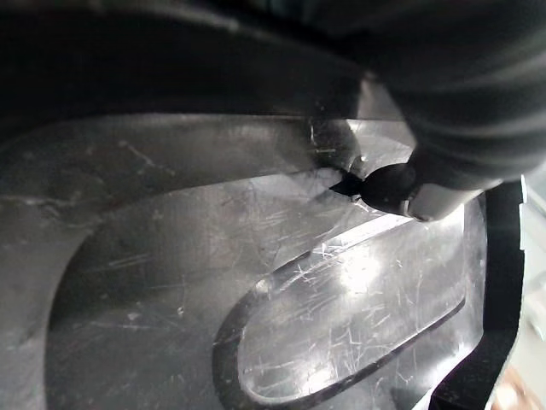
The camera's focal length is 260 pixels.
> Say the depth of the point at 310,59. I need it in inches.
around 2.5in
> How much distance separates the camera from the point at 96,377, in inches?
around 3.1in
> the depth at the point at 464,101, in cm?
around 5.0cm
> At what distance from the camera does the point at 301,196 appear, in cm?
around 10.2cm
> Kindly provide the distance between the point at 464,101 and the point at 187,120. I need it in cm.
around 6.9cm
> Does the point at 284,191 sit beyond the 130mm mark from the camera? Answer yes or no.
no
